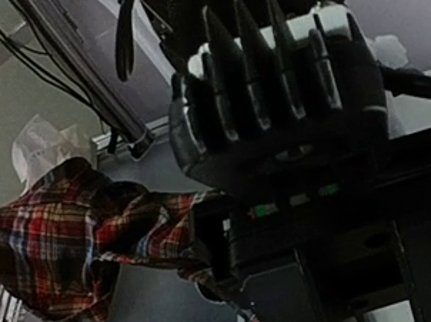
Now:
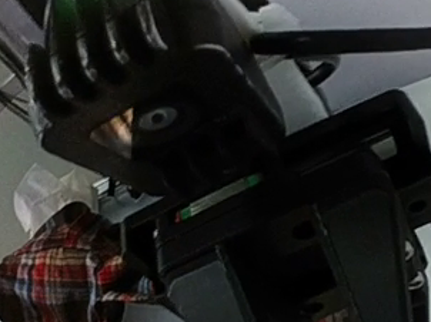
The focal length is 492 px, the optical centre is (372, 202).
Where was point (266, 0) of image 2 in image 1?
out of view
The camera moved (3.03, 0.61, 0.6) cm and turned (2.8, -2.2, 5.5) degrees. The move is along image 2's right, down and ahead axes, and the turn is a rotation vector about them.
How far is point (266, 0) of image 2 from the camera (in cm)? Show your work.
Same point in image 1: out of view, so can't triangulate
Depth ~ 17.8 cm
